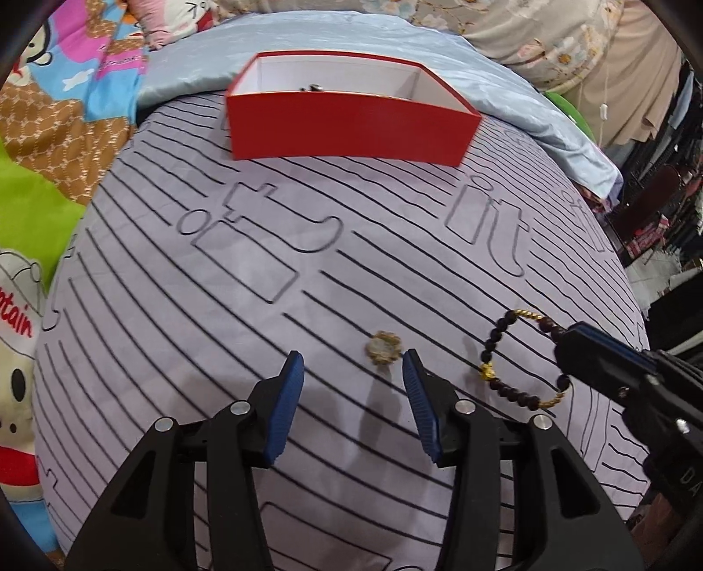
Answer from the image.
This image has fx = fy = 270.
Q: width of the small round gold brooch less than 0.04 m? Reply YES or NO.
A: YES
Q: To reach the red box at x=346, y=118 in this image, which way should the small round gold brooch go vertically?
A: up
